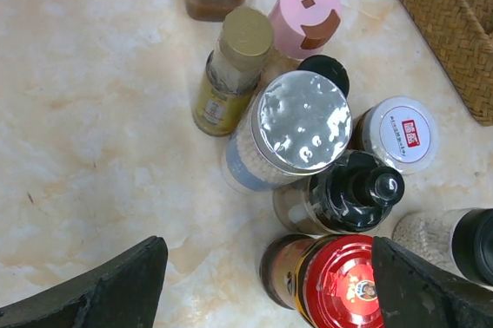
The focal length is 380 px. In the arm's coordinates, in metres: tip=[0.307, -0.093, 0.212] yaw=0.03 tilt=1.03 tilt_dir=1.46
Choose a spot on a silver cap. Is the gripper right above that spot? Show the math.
Silver cap: pixel (303, 122)
Going straight down, the gripper lands at: (215, 249)
Gap right in the picture ≈ 0.030 m
Gap up in the picture ≈ 0.068 m
Picture right, in the arm's axes = (cos(yaw), sin(yaw)) = (cos(0.03), sin(0.03)) = (1.000, 0.030)
Picture up, in the arm's axes = (-sin(yaw), cos(yaw)) = (-0.030, 1.000)
Move = gap right × picture right + gap up × picture up = 0.030 × (1.000, 0.030) + 0.068 × (-0.030, 1.000) = (0.028, 0.069) m
Target = tip + move = (0.307, -0.093) + (0.028, 0.069) = (0.335, -0.024) m
Distance to move = √(0.028² + 0.069²) = 0.074 m
Lined up (within 0.02 m)? 0.074 ≥ 0.02, so no
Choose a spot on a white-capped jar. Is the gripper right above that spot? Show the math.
White-capped jar: pixel (395, 134)
Going straight down, the gripper lands at: (215, 249)
Gap right in the picture ≈ 0.123 m
Gap up in the picture ≈ 0.084 m
Picture right, in the arm's axes = (cos(yaw), sin(yaw)) = (cos(0.03), sin(0.03)) = (1.000, 0.030)
Picture up, in the arm's axes = (-sin(yaw), cos(yaw)) = (-0.030, 1.000)
Move = gap right × picture right + gap up × picture up = 0.123 × (1.000, 0.030) + 0.084 × (-0.030, 1.000) = (0.120, 0.088) m
Target = tip + move = (0.307, -0.093) + (0.120, 0.088) = (0.427, -0.005) m
Distance to move = √(0.120² + 0.088²) = 0.149 m
Lined up (within 0.02 m)? 0.149 ≥ 0.02, so no
